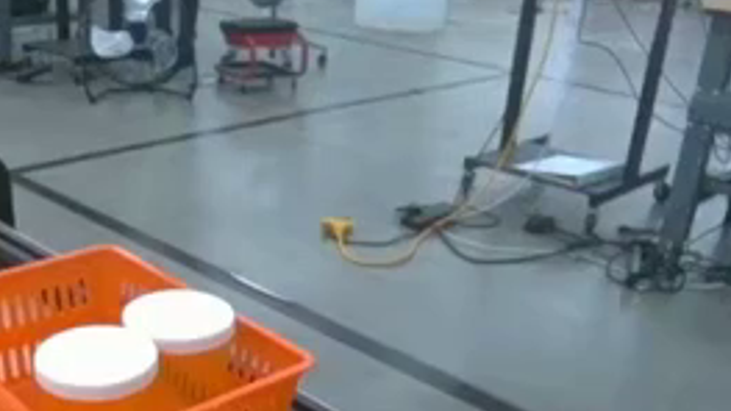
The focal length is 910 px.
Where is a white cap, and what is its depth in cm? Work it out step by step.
Location: (95, 362)
Opposite edges: (34, 363), (157, 363)
Size in pixels = 157 - 34 = 123 px
Real size ~ 4.4 cm
Distance = focal length * real size / size in pixels = 910 * 4.4 / 123 = 32.6 cm
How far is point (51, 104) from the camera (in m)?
4.308
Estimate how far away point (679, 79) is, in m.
3.289
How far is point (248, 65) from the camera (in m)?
4.681
